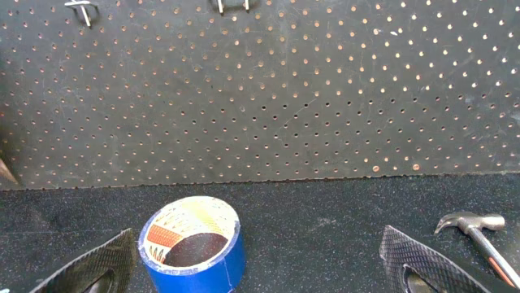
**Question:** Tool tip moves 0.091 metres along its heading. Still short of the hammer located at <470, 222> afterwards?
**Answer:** Yes

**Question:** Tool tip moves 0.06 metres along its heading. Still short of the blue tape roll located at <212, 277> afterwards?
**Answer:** Yes

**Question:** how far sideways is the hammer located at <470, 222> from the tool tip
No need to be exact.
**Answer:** 8 inches right, approximately.

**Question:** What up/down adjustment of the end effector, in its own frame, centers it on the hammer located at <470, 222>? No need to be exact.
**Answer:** The up/down move of the end effector in its own frame that lines it up with the hammer located at <470, 222> is 5 inches down.

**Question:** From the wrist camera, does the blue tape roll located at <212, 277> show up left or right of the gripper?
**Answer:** For the blue tape roll located at <212, 277>, it's left.

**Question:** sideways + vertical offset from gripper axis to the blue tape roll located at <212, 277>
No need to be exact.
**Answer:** The alignment correction needed for the blue tape roll located at <212, 277> in the gripper's own frame is 2 inches left and 5 inches down.

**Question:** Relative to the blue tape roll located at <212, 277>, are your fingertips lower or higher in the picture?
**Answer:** In the picture, the fingertips appear higher than the blue tape roll located at <212, 277>.

